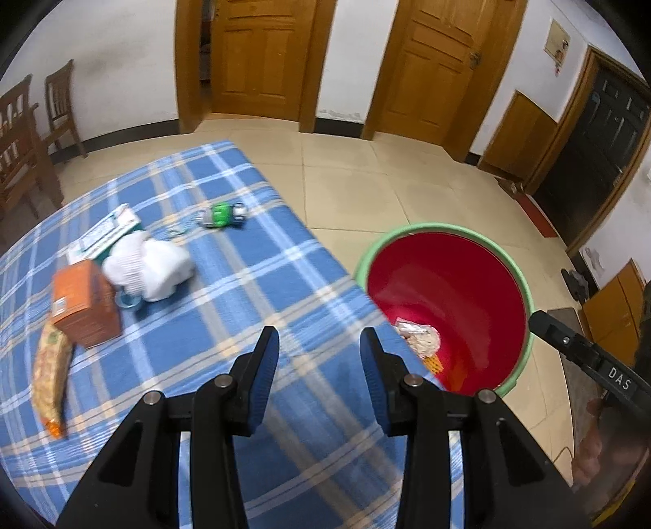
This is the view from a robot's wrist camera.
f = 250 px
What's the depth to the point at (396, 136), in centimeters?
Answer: 184.2
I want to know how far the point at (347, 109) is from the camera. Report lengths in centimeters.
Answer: 146.9
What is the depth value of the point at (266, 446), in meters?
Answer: 0.124
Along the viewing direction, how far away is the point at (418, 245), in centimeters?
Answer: 33.6
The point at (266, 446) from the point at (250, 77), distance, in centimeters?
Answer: 209.2
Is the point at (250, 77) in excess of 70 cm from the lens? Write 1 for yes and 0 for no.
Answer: 1
